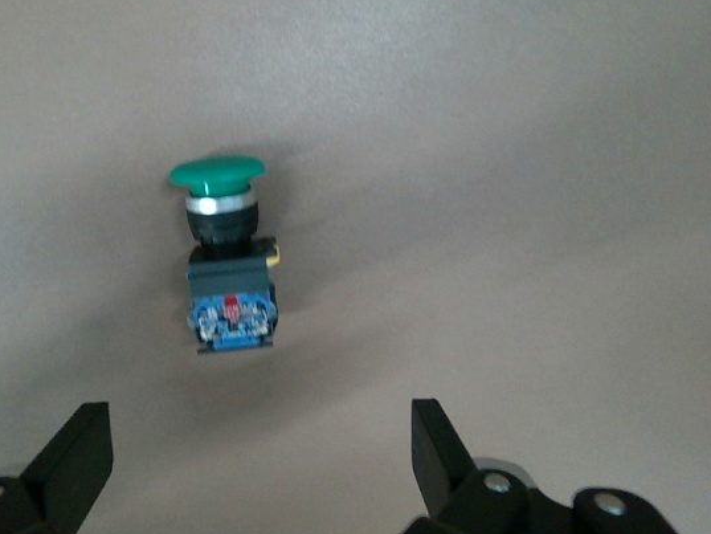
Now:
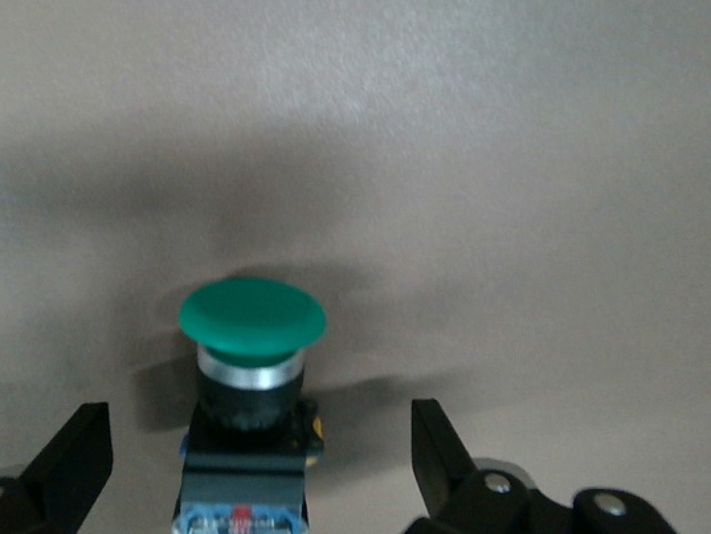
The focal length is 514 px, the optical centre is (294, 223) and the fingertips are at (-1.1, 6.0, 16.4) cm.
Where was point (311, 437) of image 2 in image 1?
[270, 249]
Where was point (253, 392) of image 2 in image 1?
[223, 215]
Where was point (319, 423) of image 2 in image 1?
[278, 247]
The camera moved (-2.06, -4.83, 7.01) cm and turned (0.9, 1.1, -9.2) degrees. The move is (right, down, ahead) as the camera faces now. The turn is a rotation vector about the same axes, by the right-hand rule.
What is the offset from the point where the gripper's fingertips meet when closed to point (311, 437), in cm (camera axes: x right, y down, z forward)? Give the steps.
In image 1: (270, 249)
Lens distortion: small
Corrected for the turn = (270, 249) rotated by (-0.9, -1.1, 9.2) degrees = (256, 252)
Parallax in y = 252 - 437 = -185 px
Pixels from centre = 252 - 223 = 29 px
Depth = (focal length * move down - pixels from centre * move ahead) / parallax = (514 * (-4.83) - 29 * 7.01) / (-185) = (-2482.62 - 203.29) / (-185) = -2685.91 / (-185) = 14.5 cm
Right of the camera = (x - centre x) * depth / focal length = (311 - 294) * 14.5 / 514 = 0.5 cm
Down from the camera = (y - centre y) * depth / focal length = (437 - 223) * 14.5 / 514 = 6.0 cm
From the fingertips = (right, down, depth) - fingertips = (0.5, 6.0, 14.5) - (-1.1, 6.0, 16.4) = (1.6, 0.0, -1.9) cm
Between the fingers? yes
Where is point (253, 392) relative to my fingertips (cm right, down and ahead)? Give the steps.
In image 1: (223, 215)
Lens distortion: small
Corrected for the turn = (223, 215) rotated by (-0.9, -1.1, 9.2) degrees = (215, 211)
Parallax in y = 211 - 392 = -181 px
Pixels from centre = 211 - 223 = -12 px
Depth = (focal length * move down - pixels from centre * move ahead) / parallax = (514 * (-4.83) - (-12) * 7.01) / (-181) = (-2482.62 - (-84.12)) / (-181) = -2398.5 / (-181) = 13.3 cm
Right of the camera = (x - centre x) * depth / focal length = (253 - 294) * 13.3 / 514 = -1.1 cm
Down from the camera = (y - centre y) * depth / focal length = (392 - 223) * 13.3 / 514 = 4.4 cm
From the fingertips = (right, down, depth) - fingertips = (-1.1, 4.4, 13.3) - (-1.1, 6.0, 16.4) = (0.0, -1.6, -3.1) cm
Between the fingers? no
